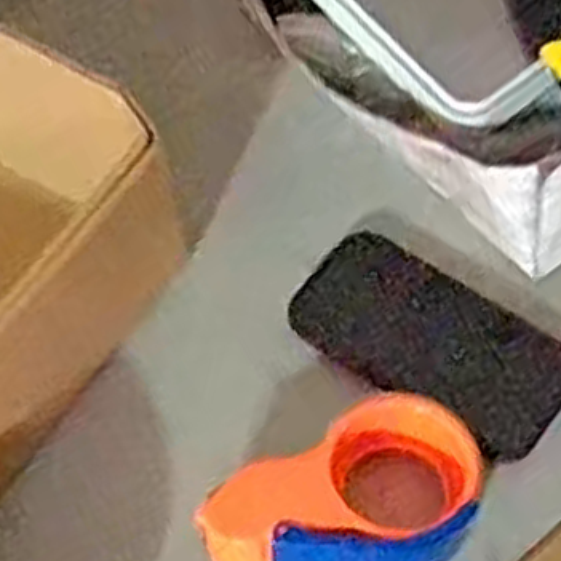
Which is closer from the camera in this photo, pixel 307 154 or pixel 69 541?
pixel 69 541

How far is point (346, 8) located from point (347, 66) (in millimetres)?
33

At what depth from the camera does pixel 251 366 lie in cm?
64.1

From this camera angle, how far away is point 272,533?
529 millimetres

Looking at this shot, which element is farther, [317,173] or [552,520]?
[317,173]

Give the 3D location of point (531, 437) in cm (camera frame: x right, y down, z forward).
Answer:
(14.2, 8.9, 61.6)

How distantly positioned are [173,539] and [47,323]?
138mm

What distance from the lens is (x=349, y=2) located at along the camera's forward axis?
0.677 metres

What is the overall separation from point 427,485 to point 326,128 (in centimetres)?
27.5

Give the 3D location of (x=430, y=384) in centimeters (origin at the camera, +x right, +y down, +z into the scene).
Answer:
(8.6, 6.0, 63.1)

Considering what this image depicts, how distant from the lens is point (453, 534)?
21.04 inches

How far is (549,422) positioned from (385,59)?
232 millimetres

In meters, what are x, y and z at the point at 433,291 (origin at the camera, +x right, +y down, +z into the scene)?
(0.090, 0.007, 0.648)

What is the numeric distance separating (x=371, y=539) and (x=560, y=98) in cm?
26.5

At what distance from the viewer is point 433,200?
69.2 centimetres

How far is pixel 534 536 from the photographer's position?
1.960 ft

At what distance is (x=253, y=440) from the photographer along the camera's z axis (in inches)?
24.43

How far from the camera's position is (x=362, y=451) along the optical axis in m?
0.551

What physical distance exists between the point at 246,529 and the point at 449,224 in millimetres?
255

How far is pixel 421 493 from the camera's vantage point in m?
0.550
